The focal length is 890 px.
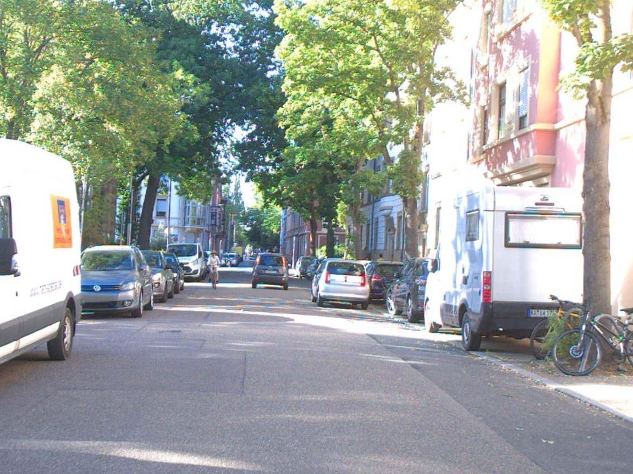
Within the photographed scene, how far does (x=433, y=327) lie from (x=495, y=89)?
10962 mm

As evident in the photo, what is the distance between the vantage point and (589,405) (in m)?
10.5

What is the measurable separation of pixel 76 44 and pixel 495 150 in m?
13.1

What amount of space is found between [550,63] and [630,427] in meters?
16.5

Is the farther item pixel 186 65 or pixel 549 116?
pixel 186 65

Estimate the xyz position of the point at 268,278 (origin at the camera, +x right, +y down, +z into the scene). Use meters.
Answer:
(-2.06, 1.70, 38.13)

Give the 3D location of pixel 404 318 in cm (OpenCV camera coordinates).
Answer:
(236, 209, 2401)

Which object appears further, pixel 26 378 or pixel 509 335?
pixel 509 335

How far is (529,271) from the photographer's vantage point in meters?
15.4

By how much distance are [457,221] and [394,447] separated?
421 inches

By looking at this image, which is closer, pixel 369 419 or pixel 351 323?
pixel 369 419

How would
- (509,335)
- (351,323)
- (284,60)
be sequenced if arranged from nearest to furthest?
(509,335) → (351,323) → (284,60)

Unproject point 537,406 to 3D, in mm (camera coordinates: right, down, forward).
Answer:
(2498, 1834, 10191)

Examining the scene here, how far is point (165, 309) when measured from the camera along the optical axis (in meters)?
22.6

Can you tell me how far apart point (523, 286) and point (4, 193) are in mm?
9305

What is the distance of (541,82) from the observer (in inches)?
950

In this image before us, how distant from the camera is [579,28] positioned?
1335cm

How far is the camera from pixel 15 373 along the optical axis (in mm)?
10491

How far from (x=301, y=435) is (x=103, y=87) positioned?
63.5ft

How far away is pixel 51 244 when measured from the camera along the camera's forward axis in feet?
35.6

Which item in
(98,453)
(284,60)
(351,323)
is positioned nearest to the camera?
(98,453)

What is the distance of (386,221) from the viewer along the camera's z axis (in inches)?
2101

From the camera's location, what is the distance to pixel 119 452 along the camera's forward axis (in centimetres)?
652
